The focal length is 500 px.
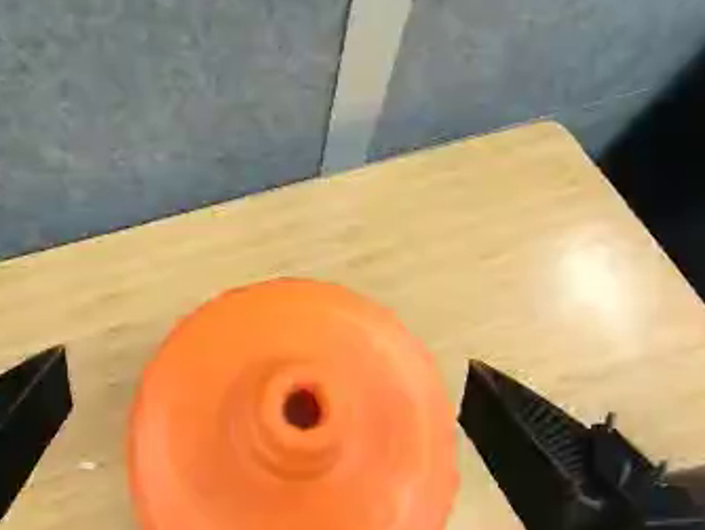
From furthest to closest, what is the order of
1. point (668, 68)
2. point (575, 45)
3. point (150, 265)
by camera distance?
point (668, 68) → point (575, 45) → point (150, 265)

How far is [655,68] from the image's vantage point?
1.680 ft

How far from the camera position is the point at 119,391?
28.4 cm

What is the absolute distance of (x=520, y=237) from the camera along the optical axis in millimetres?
387

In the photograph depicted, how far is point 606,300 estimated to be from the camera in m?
0.374

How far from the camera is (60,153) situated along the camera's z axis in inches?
11.30

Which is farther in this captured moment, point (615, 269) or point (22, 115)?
point (615, 269)

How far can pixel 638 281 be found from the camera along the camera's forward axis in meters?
0.386

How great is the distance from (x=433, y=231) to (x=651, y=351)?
0.511 feet

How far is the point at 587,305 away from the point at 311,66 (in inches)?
9.61

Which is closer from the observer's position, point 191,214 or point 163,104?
point 163,104

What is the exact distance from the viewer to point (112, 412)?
0.912 ft

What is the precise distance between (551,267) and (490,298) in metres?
0.055

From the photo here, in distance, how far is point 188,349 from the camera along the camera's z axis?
10.1cm

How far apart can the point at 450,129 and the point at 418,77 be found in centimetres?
9.2

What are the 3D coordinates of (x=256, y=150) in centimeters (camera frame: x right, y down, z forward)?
(-7.3, -8.7, 37.0)

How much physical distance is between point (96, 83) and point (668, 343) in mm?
392

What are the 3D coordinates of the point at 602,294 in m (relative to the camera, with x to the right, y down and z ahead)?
(0.166, 0.020, 0.376)

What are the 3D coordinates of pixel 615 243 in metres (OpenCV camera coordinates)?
(0.185, -0.016, 0.398)

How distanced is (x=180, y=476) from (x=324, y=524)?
0.027 m

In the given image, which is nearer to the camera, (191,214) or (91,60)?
(91,60)

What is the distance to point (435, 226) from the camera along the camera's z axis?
379mm

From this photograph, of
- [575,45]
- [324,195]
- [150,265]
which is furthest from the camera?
[575,45]
